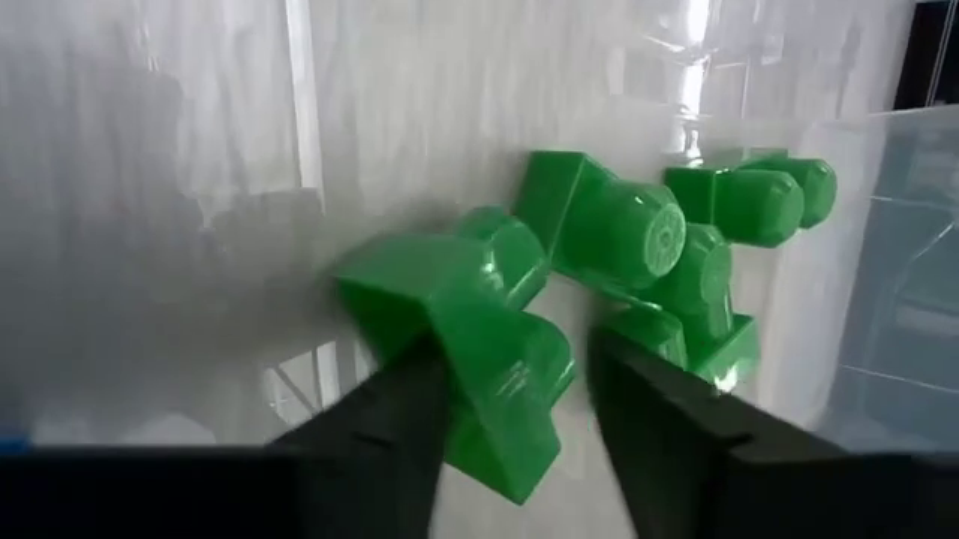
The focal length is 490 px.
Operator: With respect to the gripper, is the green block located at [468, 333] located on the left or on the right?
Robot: left
